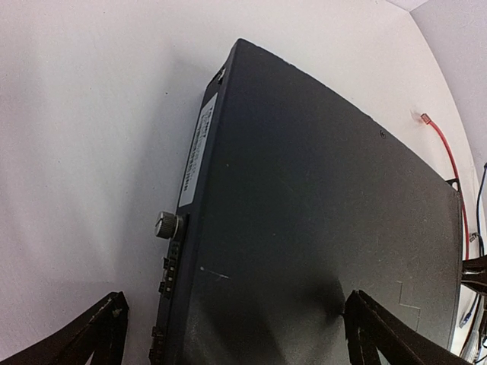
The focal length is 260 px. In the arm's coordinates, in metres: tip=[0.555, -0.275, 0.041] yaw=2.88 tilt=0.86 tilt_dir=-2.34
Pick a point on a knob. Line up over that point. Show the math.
Knob: at (167, 225)
Where the gripper would land: (235, 312)
Error right in the picture ≈ -0.028 m
Error up in the picture ≈ 0.034 m
Picture right, in the arm's axes = (cos(yaw), sin(yaw)) = (cos(2.88), sin(2.88)) = (-0.966, 0.259)
Picture up, in the arm's axes = (-sin(yaw), cos(yaw)) = (-0.259, -0.966)
Move = error right × picture right + error up × picture up = -0.028 × (-0.966, 0.259) + 0.034 × (-0.259, -0.966) = (0.018, -0.040) m
New position = tip + move = (0.555, -0.275) + (0.018, -0.040) = (0.573, -0.315) m
Length of the move = √(0.018² + (-0.040)²) = 0.044 m
Lined up before moving (within 0.02 m)? 0.044 ≥ 0.02, so no
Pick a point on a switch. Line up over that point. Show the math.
Switch: at (304, 220)
Where the gripper would land: (235, 312)
Error right in the picture ≈ 0.019 m
Error up in the picture ≈ 0.036 m
Picture right, in the arm's axes = (cos(yaw), sin(yaw)) = (cos(2.88), sin(2.88)) = (-0.966, 0.259)
Picture up, in the arm's axes = (-sin(yaw), cos(yaw)) = (-0.259, -0.966)
Move = error right × picture right + error up × picture up = 0.019 × (-0.966, 0.259) + 0.036 × (-0.259, -0.966) = (-0.028, -0.030) m
New position = tip + move = (0.555, -0.275) + (-0.028, -0.030) = (0.527, -0.305) m
Length of the move = √((-0.028)² + (-0.030)²) = 0.041 m
Lined up before moving (within 0.02 m)? 0.041 ≥ 0.02, so no
